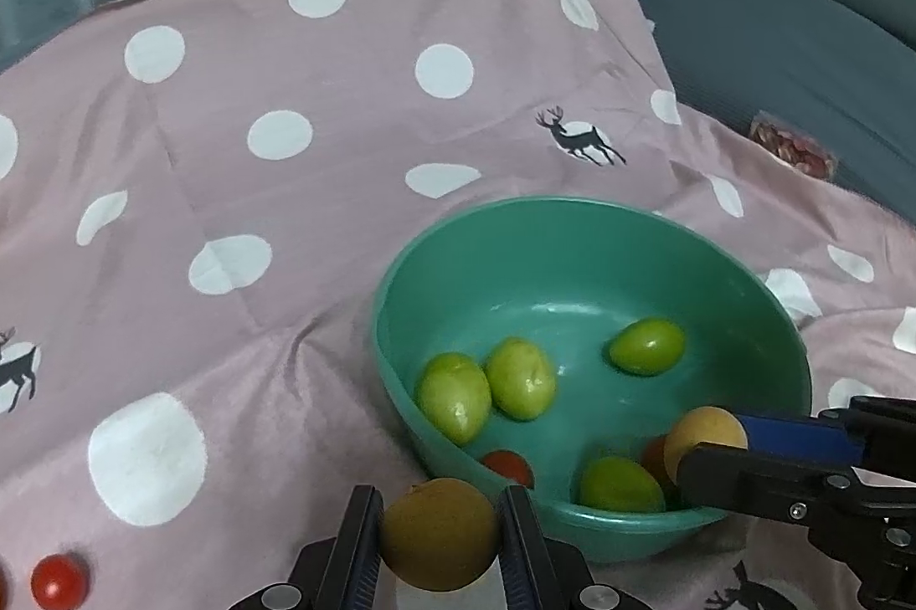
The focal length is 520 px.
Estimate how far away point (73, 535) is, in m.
0.212
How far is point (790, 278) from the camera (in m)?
0.384
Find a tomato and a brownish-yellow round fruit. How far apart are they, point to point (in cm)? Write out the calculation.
Tomato: pixel (57, 579), depth: about 17.9 cm
Brownish-yellow round fruit: pixel (443, 534), depth: about 10.4 cm
Gap in the image plane: about 19.4 cm
Depth gap = 17.9 - 10.4 = 7.5 cm
Straight-line distance = sqrt(gap in the image plane^2 + depth gap^2) = sqrt(19.4^2 + 7.5^2) = 20.8 cm
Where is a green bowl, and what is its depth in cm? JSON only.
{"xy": [559, 274], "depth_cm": 31.1}
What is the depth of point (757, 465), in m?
0.122
